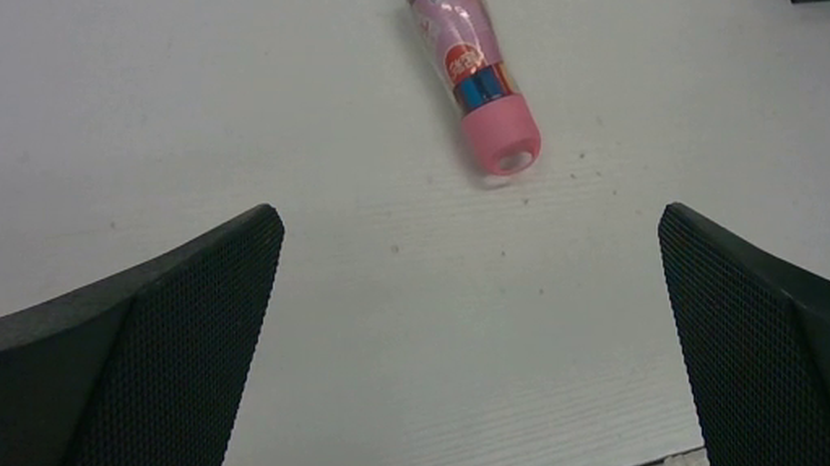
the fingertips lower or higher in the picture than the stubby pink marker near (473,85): lower
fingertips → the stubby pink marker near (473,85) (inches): 9.3
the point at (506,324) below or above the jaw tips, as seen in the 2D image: below
